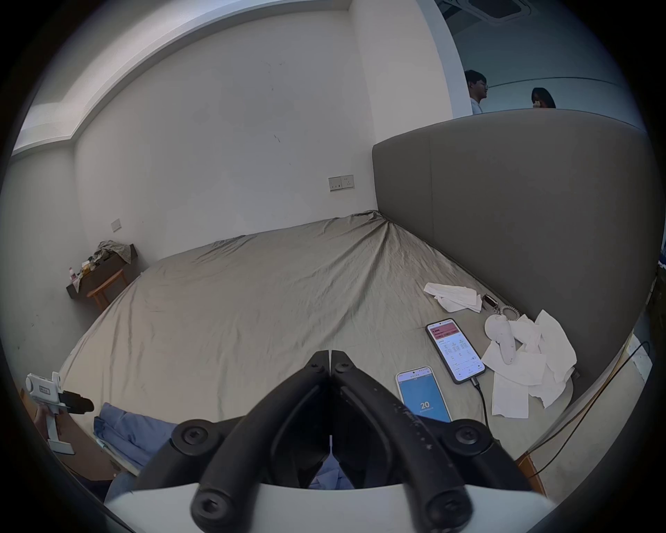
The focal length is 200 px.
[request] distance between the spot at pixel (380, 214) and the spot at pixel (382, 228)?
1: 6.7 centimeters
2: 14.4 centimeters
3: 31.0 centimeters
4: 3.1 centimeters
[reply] 3
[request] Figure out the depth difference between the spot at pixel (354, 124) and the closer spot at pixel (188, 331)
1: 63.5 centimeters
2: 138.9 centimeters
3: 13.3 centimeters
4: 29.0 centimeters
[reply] 1
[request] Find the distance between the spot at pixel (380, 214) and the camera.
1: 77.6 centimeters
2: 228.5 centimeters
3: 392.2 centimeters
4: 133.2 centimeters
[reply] 4
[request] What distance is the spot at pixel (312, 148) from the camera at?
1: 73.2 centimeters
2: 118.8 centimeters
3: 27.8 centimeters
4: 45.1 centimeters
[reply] 2
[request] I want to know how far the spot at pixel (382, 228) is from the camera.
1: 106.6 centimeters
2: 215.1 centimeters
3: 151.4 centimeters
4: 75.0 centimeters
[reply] 1
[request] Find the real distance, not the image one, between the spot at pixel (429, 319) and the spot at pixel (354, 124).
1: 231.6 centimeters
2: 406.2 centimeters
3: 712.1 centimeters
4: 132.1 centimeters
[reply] 4
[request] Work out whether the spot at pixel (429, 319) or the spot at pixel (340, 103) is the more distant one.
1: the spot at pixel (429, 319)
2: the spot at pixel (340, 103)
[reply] 2
